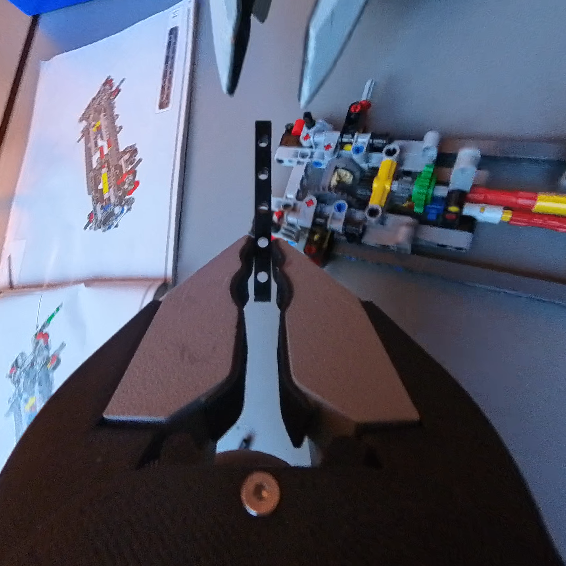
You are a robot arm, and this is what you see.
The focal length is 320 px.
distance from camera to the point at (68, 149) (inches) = 10.9
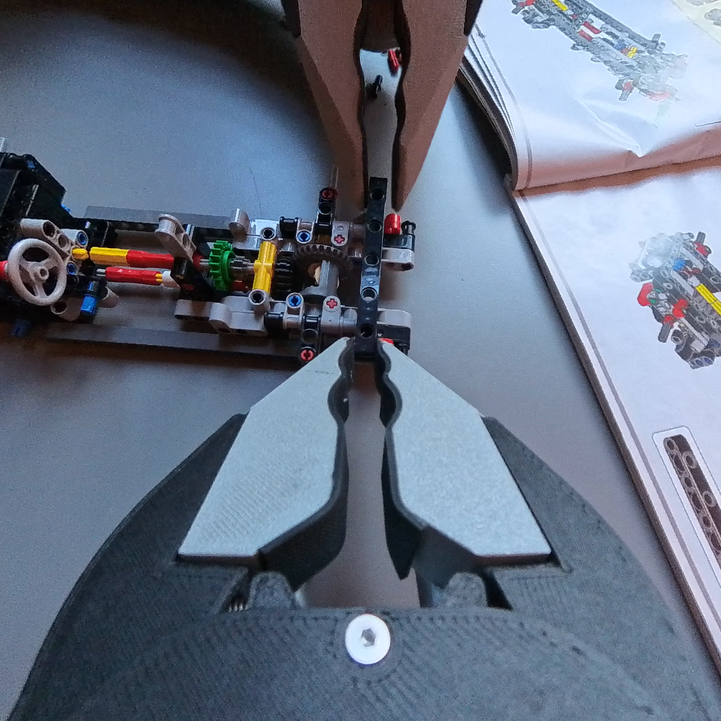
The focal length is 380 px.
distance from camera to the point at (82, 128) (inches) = 9.2
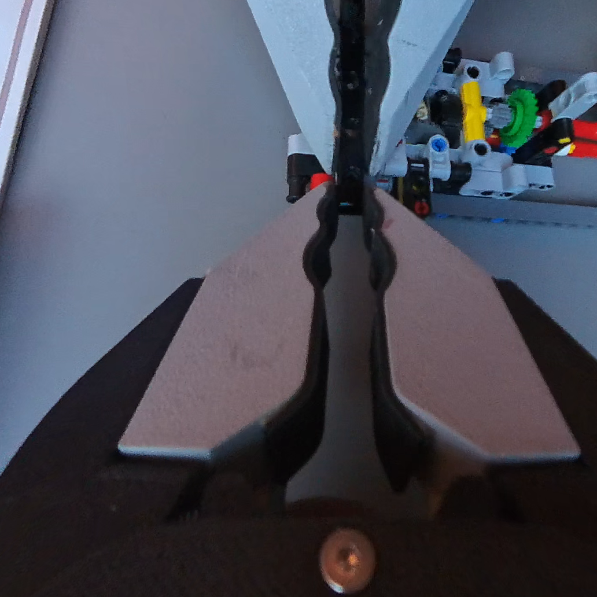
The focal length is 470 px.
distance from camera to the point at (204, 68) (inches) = 6.8
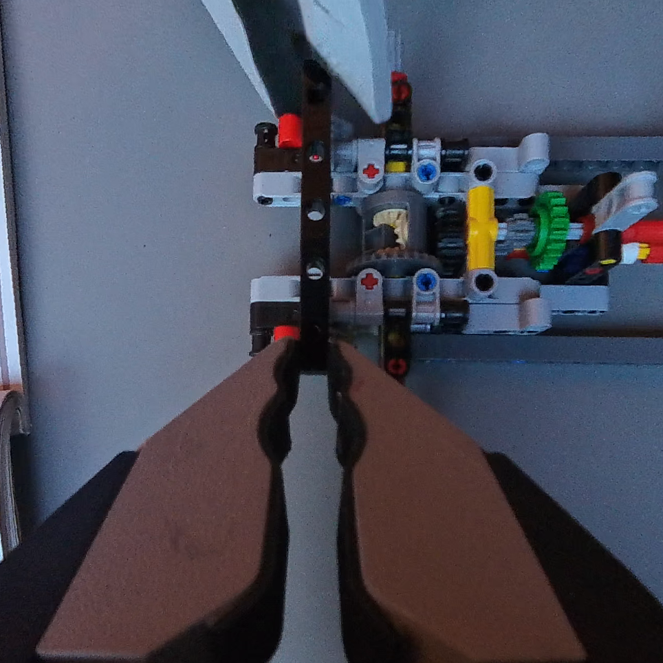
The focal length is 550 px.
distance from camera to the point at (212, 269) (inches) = 7.4
